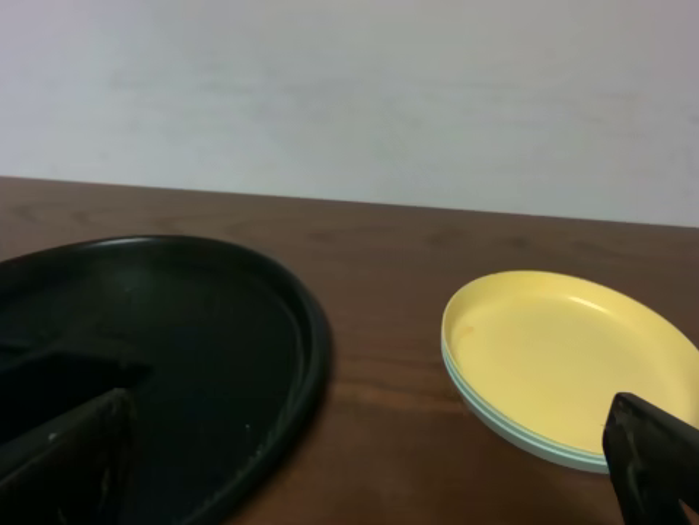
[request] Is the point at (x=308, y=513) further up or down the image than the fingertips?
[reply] down
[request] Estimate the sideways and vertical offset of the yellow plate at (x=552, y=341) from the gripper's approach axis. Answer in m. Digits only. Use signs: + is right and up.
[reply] 0.144, -0.138
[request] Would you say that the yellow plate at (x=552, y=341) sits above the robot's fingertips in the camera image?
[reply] yes
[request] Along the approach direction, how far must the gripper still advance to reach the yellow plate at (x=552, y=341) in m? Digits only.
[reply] 0.236
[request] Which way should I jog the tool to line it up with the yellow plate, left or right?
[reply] right
